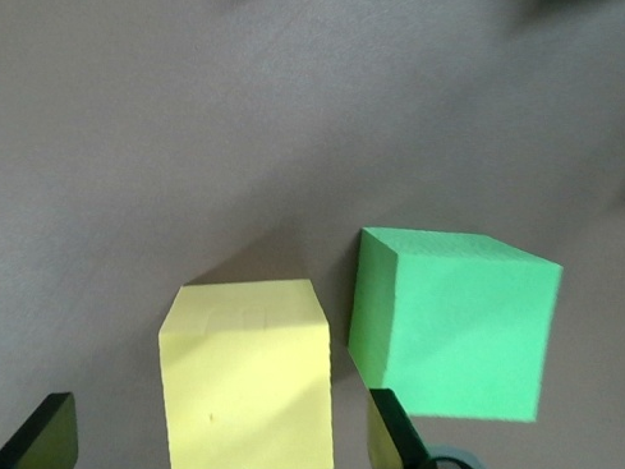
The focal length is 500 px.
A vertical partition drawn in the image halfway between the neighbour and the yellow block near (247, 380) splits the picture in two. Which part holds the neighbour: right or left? right
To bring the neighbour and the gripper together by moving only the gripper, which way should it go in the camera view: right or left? right
